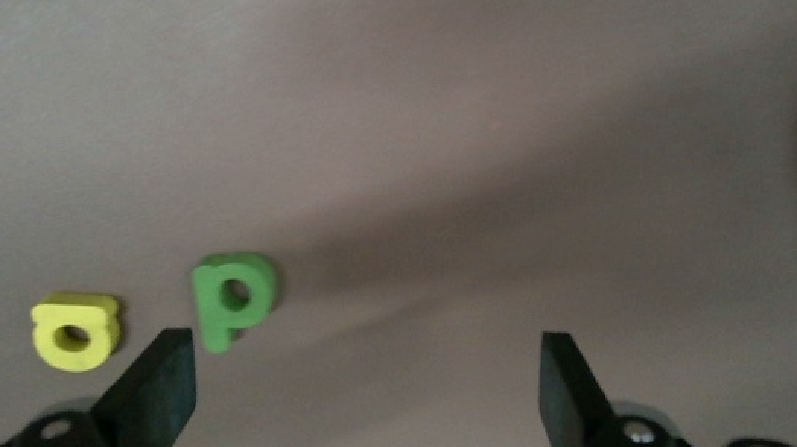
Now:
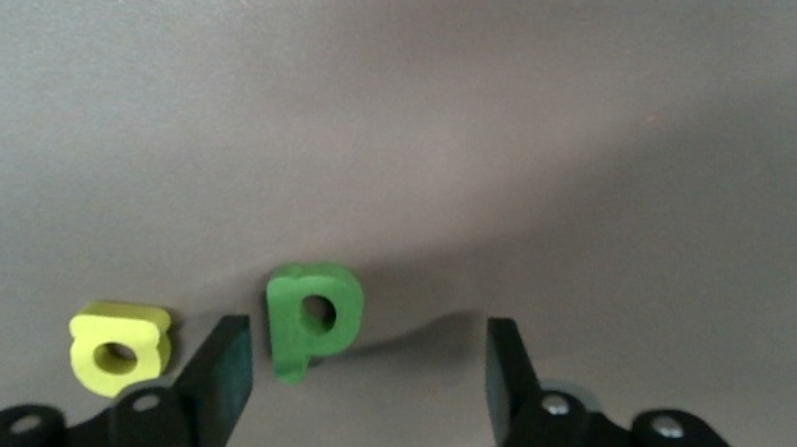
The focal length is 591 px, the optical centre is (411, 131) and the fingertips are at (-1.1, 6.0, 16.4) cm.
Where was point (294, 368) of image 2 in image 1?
[218, 340]
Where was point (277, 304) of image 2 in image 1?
[201, 288]
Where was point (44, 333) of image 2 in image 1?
[11, 320]
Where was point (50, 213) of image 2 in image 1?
[12, 222]
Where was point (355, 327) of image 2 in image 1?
[268, 304]
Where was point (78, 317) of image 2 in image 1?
[38, 306]
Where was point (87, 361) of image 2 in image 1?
[48, 341]
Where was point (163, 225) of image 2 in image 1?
[108, 227]
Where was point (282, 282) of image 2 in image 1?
[204, 269]
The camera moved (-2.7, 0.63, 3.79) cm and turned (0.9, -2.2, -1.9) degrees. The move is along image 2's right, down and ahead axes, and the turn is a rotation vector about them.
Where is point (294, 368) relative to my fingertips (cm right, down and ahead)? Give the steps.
Match in image 1: (218, 340)
Lens distortion: small
Corrected for the turn = (218, 340) rotated by (-0.9, 2.2, 1.9) degrees = (235, 342)
Disparity in x = 235 - 294 = -59 px
Pixels from centre = 235 - 411 = -176 px
Depth = (focal length * move right - pixels from centre * move ahead) / disparity = (591 * (-2.7) - (-176) * 3.79) / (-59) = (-1595.7 - (-667.04)) / (-59) = -928.66 / (-59) = 15.7 cm
Right of the camera = (x - centre x) * depth / focal length = (294 - 411) * 15.7 / 591 = -3.1 cm
Down from the camera = (y - centre y) * depth / focal length = (368 - 131) * 15.7 / 591 = 6.3 cm
Offset = (right, down, depth) - fingertips = (-3.1, 6.3, 15.7) - (-1.1, 6.0, 16.4) = (-2.0, 0.3, -0.7) cm
Would the fingertips close on that exact spot? maybe
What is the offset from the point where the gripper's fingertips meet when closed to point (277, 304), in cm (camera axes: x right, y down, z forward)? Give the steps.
Match in image 1: (201, 288)
Lens distortion: small
Corrected for the turn = (201, 288) rotated by (-0.9, 2.2, 1.9) degrees = (220, 289)
Disparity in x = 220 - 277 = -57 px
Pixels from centre = 220 - 411 = -191 px
Depth = (focal length * move right - pixels from centre * move ahead) / disparity = (591 * (-2.7) - (-191) * 3.79) / (-57) = (-1595.7 - (-723.89)) / (-57) = -871.81 / (-57) = 15.3 cm
Right of the camera = (x - centre x) * depth / focal length = (277 - 411) * 15.3 / 591 = -3.5 cm
Down from the camera = (y - centre y) * depth / focal length = (304 - 131) * 15.3 / 591 = 4.5 cm
Offset = (right, down, depth) - fingertips = (-3.5, 4.5, 15.3) - (-1.1, 6.0, 16.4) = (-2.4, -1.5, -1.1) cm
Would the fingertips close on that exact spot? maybe
